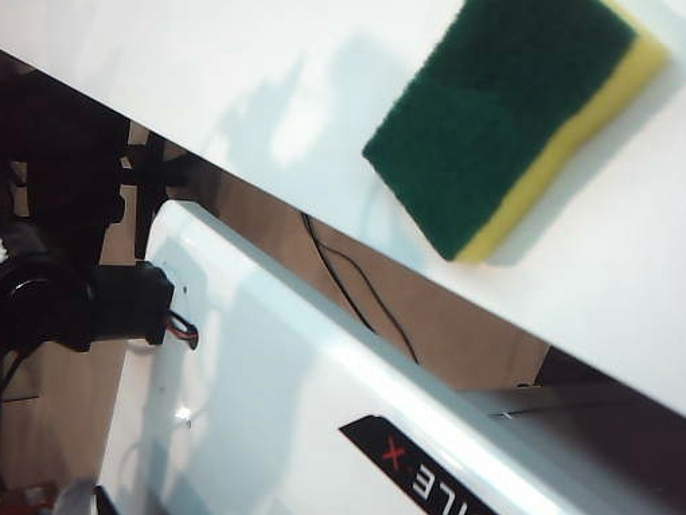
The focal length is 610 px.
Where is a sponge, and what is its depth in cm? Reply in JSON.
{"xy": [541, 59], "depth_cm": 21.3}
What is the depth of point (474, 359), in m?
1.20
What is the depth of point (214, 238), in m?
0.45
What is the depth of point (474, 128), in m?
0.23
